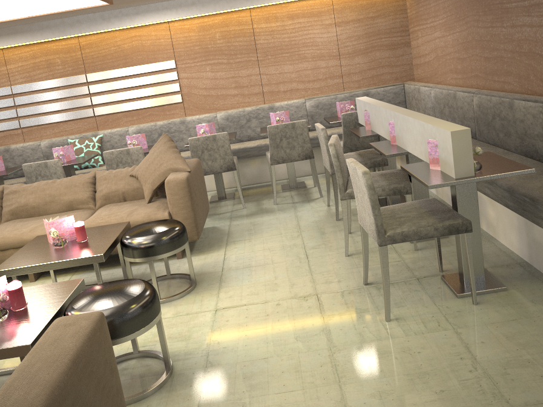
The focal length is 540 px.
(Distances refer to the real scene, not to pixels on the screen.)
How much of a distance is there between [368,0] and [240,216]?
3.09 meters

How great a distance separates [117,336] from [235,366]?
0.57 metres

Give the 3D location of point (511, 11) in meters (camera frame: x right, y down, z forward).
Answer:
(1.70, -1.36, 3.71)

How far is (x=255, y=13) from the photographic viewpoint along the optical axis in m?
6.09

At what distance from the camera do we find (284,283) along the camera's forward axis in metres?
3.34

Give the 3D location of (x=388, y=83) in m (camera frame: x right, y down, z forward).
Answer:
(1.40, -1.44, 6.34)

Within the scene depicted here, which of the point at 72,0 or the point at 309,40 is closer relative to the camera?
the point at 72,0

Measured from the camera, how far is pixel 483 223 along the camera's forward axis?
3665mm

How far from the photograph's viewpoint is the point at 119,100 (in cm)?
631

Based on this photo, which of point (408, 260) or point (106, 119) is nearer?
point (408, 260)

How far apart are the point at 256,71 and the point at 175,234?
346 cm

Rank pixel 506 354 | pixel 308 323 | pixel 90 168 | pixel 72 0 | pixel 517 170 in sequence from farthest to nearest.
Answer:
1. pixel 90 168
2. pixel 72 0
3. pixel 308 323
4. pixel 517 170
5. pixel 506 354

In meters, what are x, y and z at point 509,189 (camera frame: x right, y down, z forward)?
(1.31, -0.08, 2.96)

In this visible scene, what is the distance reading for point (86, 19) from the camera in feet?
19.3

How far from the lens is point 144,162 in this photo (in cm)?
426

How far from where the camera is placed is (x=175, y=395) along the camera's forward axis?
2.38 metres

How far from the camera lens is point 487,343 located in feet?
7.85

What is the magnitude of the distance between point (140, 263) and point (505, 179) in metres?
2.62

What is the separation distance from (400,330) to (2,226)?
10.5ft

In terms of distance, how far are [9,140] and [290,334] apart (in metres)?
5.11

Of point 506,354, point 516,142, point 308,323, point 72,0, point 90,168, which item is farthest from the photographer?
point 90,168

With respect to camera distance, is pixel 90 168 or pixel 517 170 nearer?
pixel 517 170

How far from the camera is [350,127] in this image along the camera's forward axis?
500 cm
